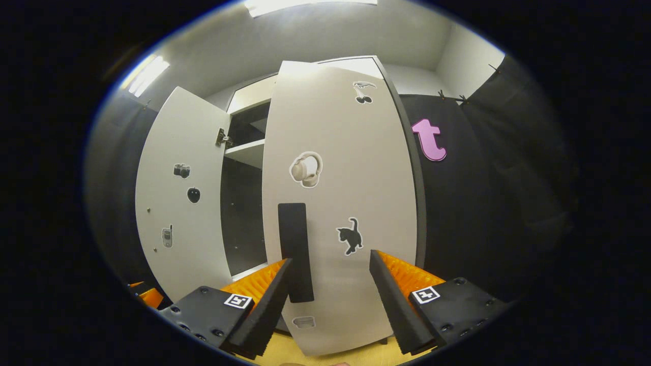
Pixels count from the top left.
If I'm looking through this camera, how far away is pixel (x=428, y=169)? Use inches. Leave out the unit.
27.8
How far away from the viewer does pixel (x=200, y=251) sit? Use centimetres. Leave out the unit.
29.5
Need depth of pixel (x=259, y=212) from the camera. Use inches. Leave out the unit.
24.7
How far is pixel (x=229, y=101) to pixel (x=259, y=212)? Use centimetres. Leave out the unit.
52.7
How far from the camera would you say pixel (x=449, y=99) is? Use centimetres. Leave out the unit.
72.4
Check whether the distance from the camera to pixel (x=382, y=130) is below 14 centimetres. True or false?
False.
